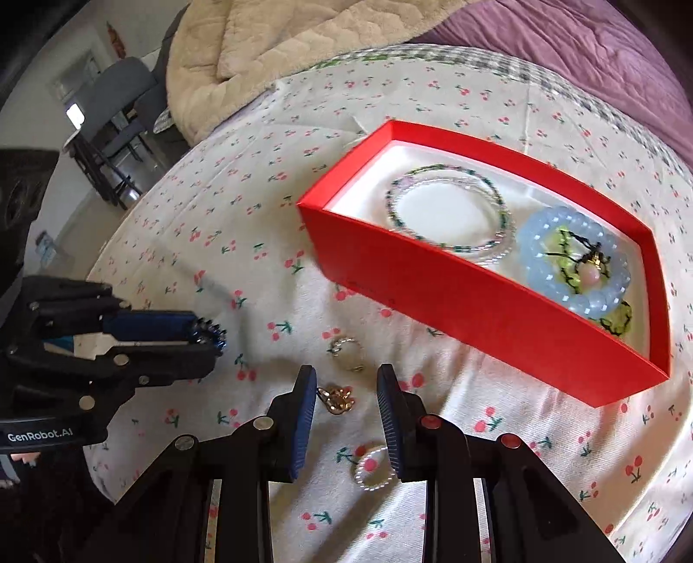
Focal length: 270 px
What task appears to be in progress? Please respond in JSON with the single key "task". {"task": "picking up small pieces of jewelry, apparently to place them in the open box"}
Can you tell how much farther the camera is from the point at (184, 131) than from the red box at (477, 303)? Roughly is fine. Around 0.38 m deeper.
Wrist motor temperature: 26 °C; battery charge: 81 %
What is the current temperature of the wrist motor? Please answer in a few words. 26 °C
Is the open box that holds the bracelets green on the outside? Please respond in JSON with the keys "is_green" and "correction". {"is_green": false, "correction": "The outside of the open box is red."}
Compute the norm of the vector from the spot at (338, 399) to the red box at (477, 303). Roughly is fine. About 0.08 m, straight-line.
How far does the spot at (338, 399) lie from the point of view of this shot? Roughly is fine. That's 0.12 m.
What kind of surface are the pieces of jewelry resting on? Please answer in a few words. A white fabric with a cherry print.
